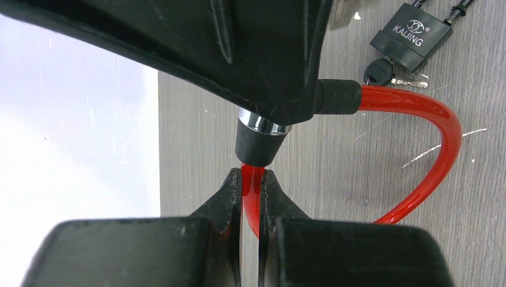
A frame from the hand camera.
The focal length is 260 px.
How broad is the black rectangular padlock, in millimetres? 53
